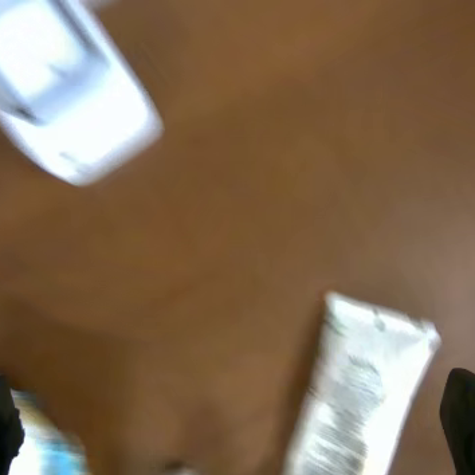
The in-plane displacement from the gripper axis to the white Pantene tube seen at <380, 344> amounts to 0.104 m to the right and 0.124 m down.
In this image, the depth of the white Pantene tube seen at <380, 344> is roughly 0.302 m.
